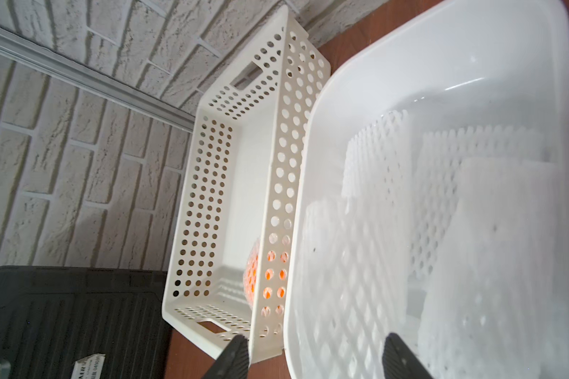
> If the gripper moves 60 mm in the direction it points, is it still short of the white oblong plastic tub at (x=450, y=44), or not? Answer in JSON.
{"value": true}
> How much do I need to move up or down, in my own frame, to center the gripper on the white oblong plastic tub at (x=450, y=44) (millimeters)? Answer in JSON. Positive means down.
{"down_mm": -109}
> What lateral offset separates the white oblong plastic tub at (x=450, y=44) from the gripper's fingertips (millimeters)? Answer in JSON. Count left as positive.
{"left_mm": -86}
